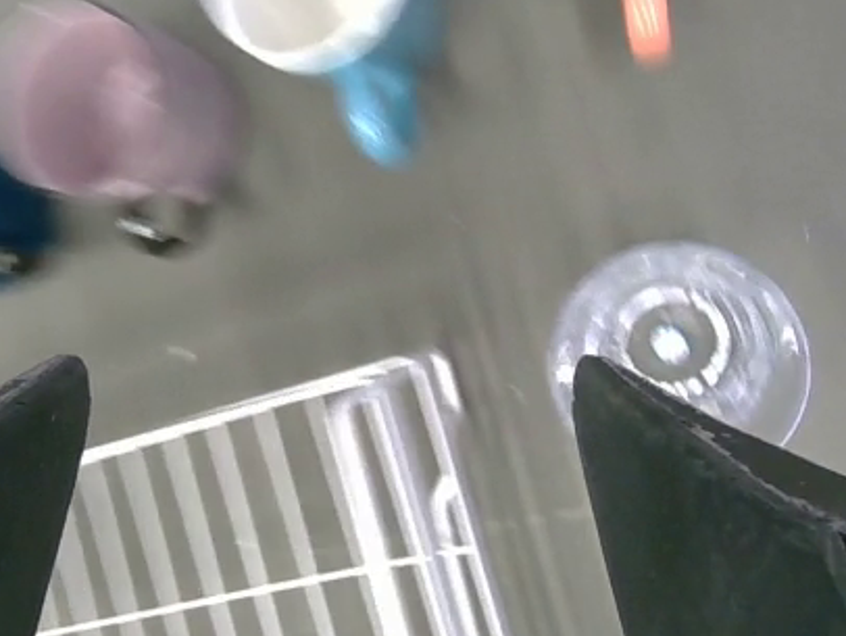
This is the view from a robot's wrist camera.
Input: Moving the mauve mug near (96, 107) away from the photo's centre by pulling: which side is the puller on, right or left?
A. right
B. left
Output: B
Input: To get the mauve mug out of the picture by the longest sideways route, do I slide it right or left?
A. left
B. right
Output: B
